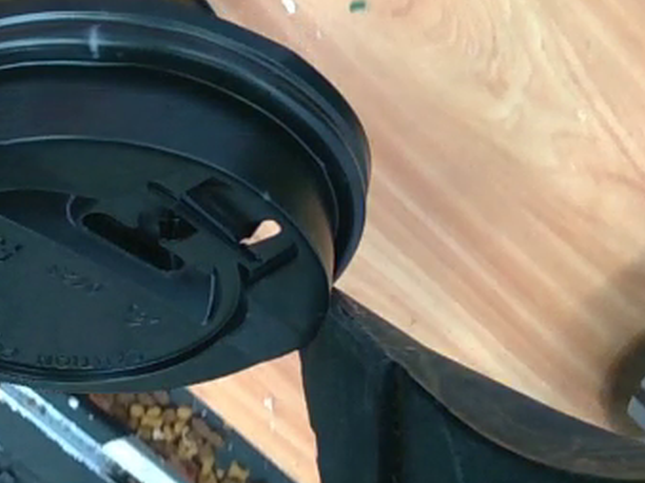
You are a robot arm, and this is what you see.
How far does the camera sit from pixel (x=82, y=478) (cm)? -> Pixel (x=82, y=478) sits about 35.1 cm away.
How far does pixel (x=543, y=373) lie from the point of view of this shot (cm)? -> Looks like 37.8 cm.
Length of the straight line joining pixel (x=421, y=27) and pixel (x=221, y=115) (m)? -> Around 0.220 m.
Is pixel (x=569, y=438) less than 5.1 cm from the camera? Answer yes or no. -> no
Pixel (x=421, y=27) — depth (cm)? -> 31.4 cm, roughly.
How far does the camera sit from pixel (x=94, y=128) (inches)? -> Pixel (x=94, y=128) sits about 3.9 in away.
